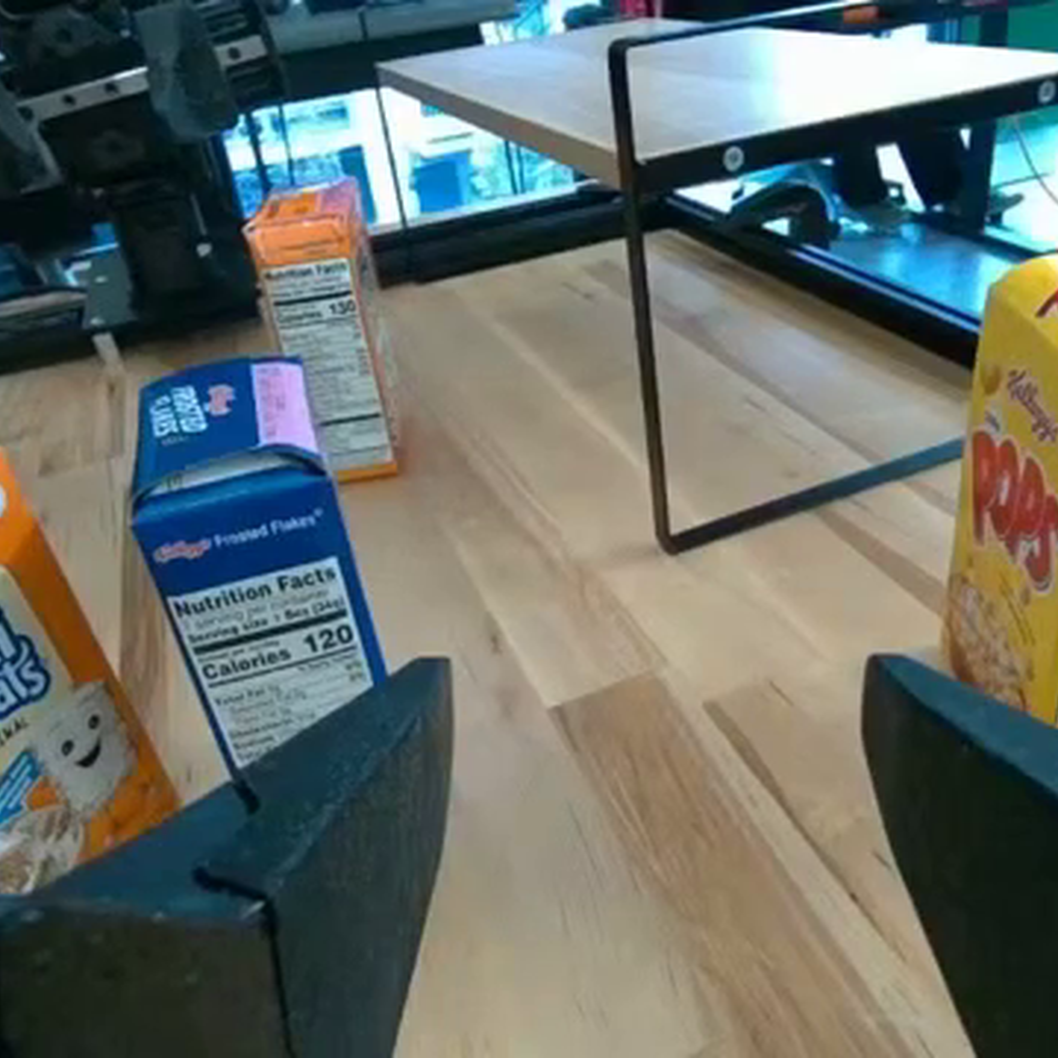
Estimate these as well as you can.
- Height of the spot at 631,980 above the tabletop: 0.00 m
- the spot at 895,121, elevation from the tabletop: 0.14 m
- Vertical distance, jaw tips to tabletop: 0.14 m
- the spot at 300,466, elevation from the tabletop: 0.12 m
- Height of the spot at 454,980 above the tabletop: 0.00 m
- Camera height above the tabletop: 0.21 m
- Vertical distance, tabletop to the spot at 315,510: 0.11 m
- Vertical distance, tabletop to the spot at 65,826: 0.03 m
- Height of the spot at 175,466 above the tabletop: 0.13 m
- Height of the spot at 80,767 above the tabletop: 0.04 m
